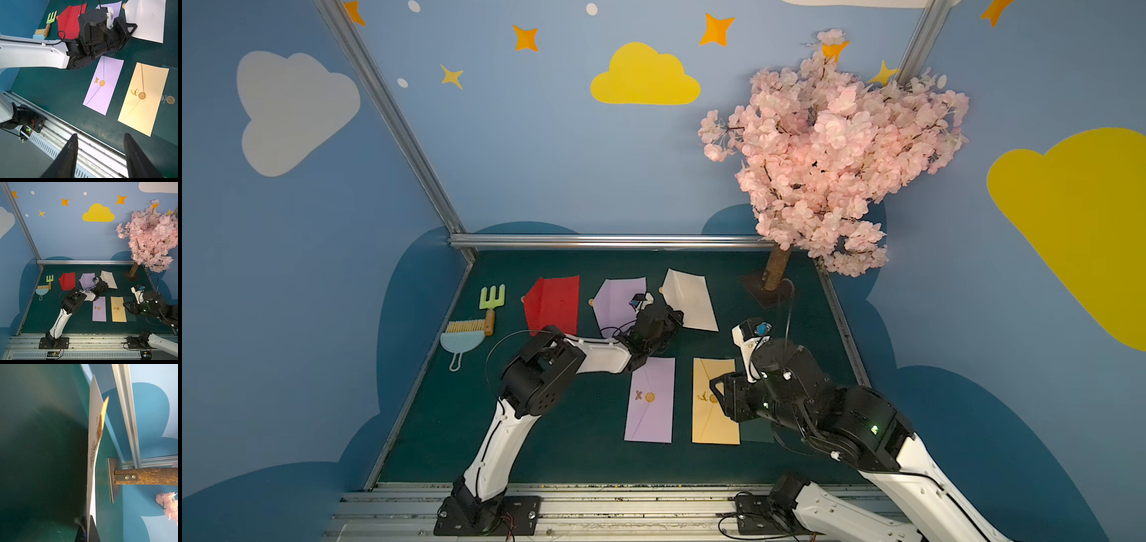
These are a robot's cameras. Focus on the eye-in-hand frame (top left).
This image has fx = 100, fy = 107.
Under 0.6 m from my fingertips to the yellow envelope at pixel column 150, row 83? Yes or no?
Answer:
Yes.
